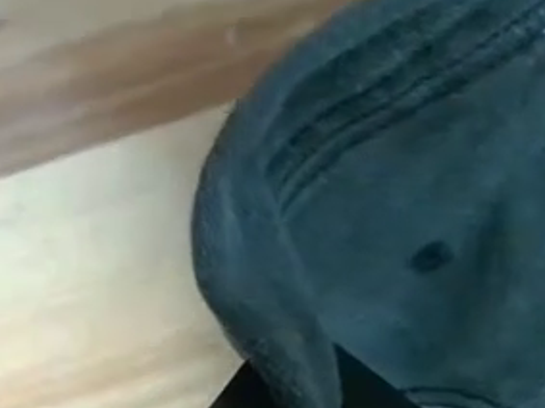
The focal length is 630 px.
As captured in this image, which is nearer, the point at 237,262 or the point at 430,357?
the point at 237,262

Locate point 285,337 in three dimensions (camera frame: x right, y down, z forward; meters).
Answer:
(0.002, 0.020, 0.092)

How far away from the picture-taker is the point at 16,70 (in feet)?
0.33

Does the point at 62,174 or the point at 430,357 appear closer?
the point at 62,174

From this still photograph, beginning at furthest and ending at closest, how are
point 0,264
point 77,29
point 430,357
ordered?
point 430,357
point 0,264
point 77,29

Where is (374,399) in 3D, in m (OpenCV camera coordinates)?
(0.013, 0.025, 0.079)

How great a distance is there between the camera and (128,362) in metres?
0.14

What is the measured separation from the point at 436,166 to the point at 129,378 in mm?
84

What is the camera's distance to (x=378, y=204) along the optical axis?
0.13m

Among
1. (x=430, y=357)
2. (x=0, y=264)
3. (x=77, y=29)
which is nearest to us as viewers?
(x=77, y=29)

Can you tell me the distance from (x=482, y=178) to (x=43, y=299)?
0.09 m

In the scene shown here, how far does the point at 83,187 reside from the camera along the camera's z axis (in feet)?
0.37

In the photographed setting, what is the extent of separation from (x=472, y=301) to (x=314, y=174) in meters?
0.05

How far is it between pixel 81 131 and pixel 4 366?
0.06 meters

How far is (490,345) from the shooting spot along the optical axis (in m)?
0.14

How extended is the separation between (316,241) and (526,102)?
48 millimetres

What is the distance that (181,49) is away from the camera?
0.10 metres

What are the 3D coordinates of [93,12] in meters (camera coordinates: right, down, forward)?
(-0.028, -0.029, 0.098)

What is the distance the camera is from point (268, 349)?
0.293ft

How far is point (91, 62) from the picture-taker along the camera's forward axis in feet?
0.34

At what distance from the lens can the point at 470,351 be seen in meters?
0.15

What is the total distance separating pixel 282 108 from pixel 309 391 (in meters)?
0.05
